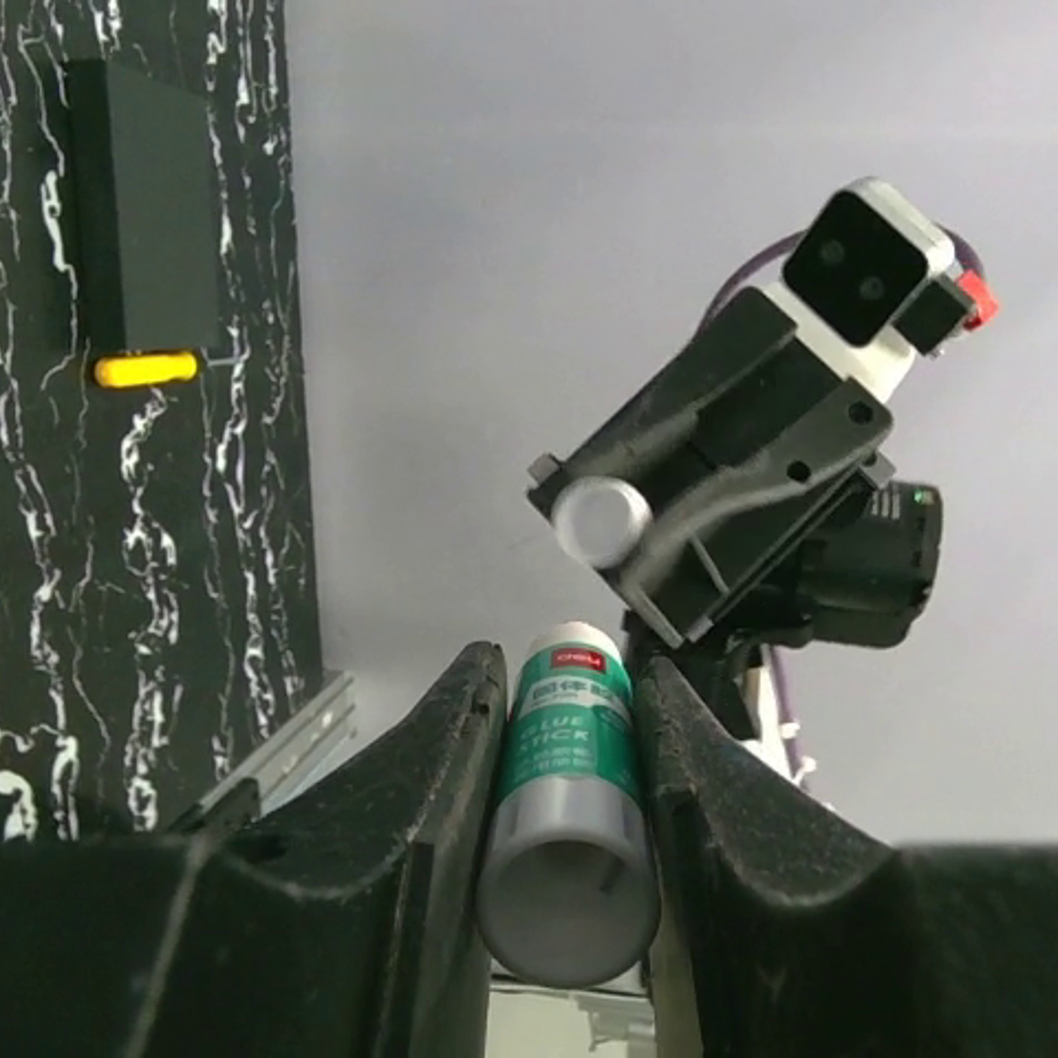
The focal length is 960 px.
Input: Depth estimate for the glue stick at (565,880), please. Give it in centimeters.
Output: 10.1 centimeters
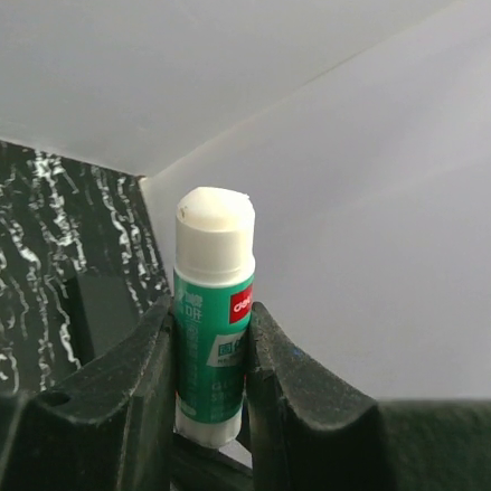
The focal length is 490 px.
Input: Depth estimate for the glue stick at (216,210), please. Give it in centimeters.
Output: 10.4 centimeters
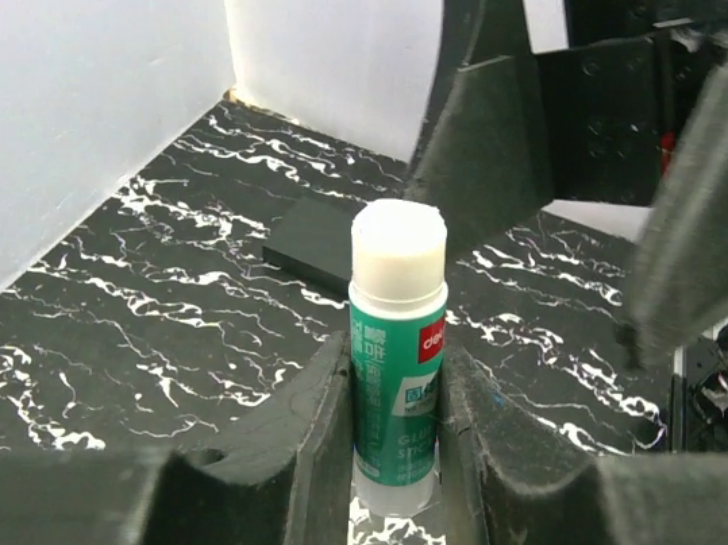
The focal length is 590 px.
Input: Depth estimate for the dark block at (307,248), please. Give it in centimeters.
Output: 68.0 centimeters
